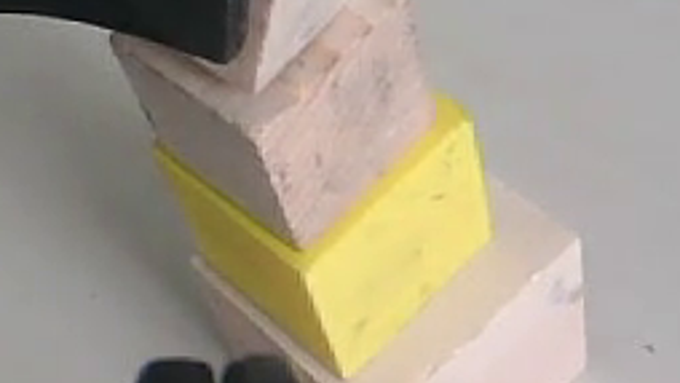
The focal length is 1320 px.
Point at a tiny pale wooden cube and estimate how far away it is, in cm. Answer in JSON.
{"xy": [298, 148], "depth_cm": 29.3}
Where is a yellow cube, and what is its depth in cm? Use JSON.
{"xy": [346, 290], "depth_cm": 33.2}
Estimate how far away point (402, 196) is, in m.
0.327
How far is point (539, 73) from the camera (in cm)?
50.6
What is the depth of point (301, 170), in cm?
29.7
